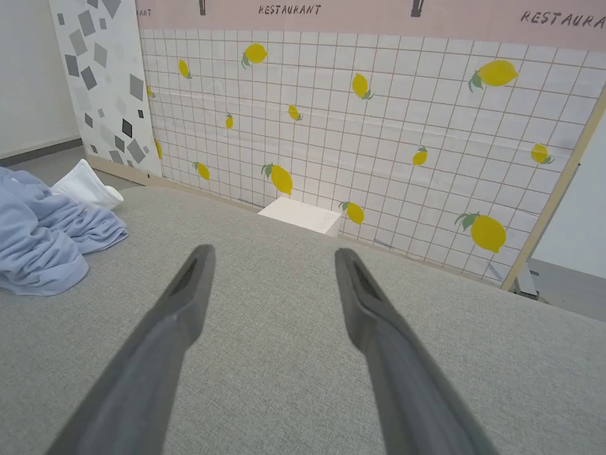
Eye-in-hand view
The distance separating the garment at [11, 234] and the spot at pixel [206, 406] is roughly 26 centimetres.
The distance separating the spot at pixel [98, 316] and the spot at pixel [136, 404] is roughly 28 centimetres.
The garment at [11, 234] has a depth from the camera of 28 centimetres.
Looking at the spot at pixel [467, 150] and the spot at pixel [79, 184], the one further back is the spot at pixel [467, 150].
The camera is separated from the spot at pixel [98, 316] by 28 centimetres.
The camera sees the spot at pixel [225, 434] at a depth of 21 centimetres.
